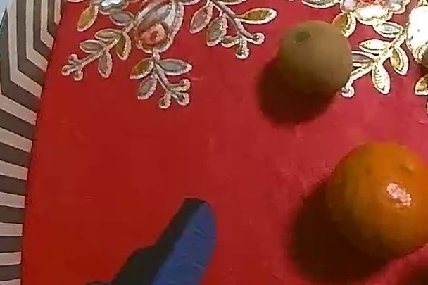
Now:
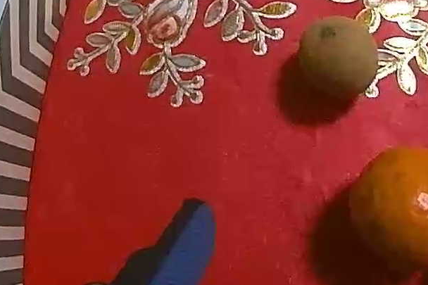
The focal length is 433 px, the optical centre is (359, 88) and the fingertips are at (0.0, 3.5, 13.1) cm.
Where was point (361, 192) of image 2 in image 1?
[336, 184]
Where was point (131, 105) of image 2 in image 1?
[123, 108]
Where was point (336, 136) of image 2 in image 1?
[314, 133]
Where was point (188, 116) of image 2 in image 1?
[175, 117]
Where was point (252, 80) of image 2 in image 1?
[235, 82]
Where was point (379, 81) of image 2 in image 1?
[355, 81]
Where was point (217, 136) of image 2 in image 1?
[203, 135]
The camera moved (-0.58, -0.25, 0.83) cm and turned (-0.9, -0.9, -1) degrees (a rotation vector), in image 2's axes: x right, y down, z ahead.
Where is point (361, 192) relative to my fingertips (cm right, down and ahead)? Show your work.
In image 1: (336, 184)
Lens distortion: small
With the camera's turn undone = (336, 184) rotated by (0.9, 0.9, 1) degrees = (341, 176)
Parallax in x = 341 - 361 = -20 px
Pixels from centre = 341 - 359 = -18 px
Depth = (focal length * move right - pixels from centre * move ahead) / parallax = (433 * (-0.58) - (-18) * 0.83) / (-20) = (-251.14 - (-14.94)) / (-20) = -236.2 / (-20) = 11.8 cm
Right of the camera = (x - centre x) * depth / focal length = (361 - 359) * 11.8 / 433 = 0.1 cm
Down from the camera = (y - centre y) * depth / focal length = (192 - 88) * 11.8 / 433 = 2.8 cm
Offset = (right, down, depth) - fingertips = (0.1, 2.8, 11.8) - (0.0, 3.5, 13.1) = (0.1, -0.7, -1.3) cm
Would the fingertips close on that exact spot? yes
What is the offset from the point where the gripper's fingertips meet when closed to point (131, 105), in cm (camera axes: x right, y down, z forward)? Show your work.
In image 1: (123, 108)
Lens distortion: too large to triangulate
Estimated depth ≈ 13.8 cm
Right of the camera ≈ -8.0 cm
Down from the camera ≈ 0.6 cm
Offset = (right, down, depth) - fingertips = (-8.0, 0.6, 13.8) - (0.0, 3.5, 13.1) = (-8.0, -2.9, 0.7) cm
Would the fingertips close on that exact spot? no
